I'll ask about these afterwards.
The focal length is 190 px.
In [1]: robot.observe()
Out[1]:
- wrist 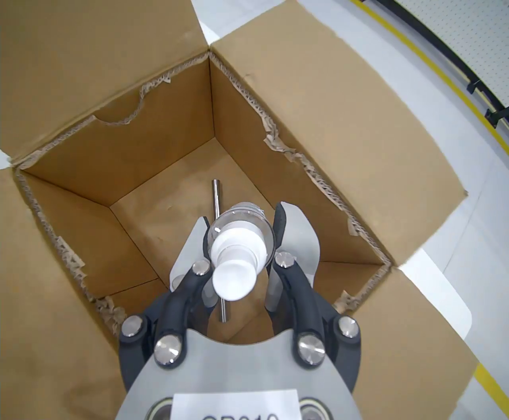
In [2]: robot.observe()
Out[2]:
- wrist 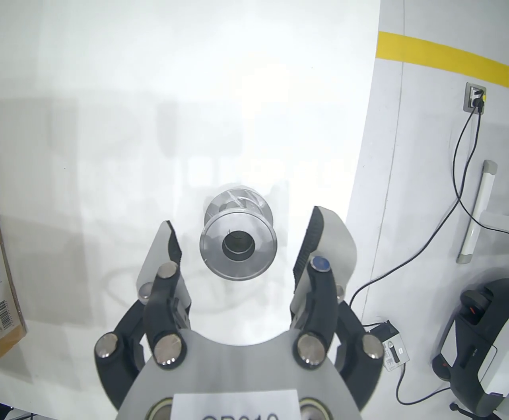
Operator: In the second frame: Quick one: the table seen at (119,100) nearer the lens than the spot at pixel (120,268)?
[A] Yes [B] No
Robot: [A]
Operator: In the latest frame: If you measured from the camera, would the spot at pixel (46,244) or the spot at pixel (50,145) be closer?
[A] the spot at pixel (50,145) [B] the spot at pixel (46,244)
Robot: [A]
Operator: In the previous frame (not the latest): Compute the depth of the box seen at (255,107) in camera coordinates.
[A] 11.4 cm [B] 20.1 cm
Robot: [B]
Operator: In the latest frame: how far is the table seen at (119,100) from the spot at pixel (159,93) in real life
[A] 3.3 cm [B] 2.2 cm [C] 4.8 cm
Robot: [A]
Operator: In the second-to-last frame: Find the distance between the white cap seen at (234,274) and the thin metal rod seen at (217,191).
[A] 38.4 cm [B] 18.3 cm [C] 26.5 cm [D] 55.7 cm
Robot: [C]
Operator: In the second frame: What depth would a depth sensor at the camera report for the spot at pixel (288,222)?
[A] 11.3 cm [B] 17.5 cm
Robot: [B]
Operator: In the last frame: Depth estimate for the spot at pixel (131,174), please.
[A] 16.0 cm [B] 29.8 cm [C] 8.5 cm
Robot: [A]
